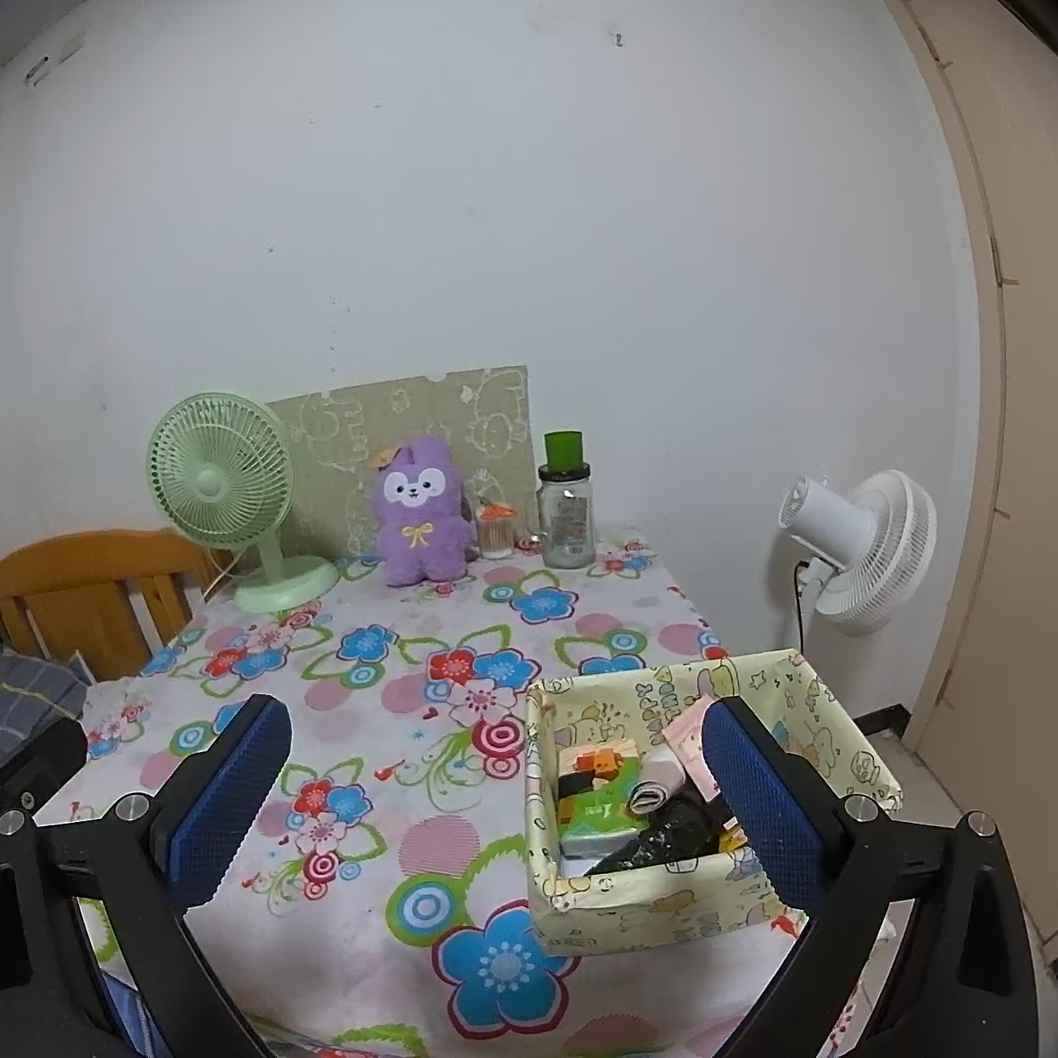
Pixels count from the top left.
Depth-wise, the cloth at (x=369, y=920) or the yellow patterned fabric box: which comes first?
the yellow patterned fabric box
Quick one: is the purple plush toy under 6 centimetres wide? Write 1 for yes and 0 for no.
0
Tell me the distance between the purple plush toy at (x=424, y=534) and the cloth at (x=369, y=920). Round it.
51 centimetres
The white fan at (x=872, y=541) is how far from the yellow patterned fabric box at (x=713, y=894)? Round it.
68 centimetres
